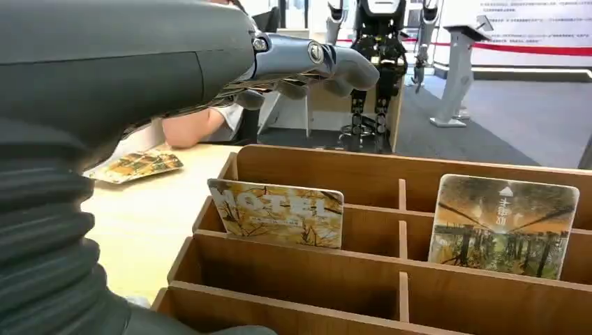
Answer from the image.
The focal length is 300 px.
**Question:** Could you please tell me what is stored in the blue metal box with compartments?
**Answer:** The compartmented box is actually brown and looks wooden, and it holds picture cards.

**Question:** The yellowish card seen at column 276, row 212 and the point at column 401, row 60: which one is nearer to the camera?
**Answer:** The yellowish card seen at column 276, row 212.

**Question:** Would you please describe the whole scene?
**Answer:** A dark robotic arm and hand reach in from the left over a brown compartmented box holding two printed cards. More cards lie on a pale table to the left, where part of a person's arm is also visible. In the background, a humanoid robot stands in an indoor space with a grey floor and a red barrier band.

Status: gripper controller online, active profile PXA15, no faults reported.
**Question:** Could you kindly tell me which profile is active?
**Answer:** The active profile is PXA15.

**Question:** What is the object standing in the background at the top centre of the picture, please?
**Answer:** It is a humanoid robot with black legs.

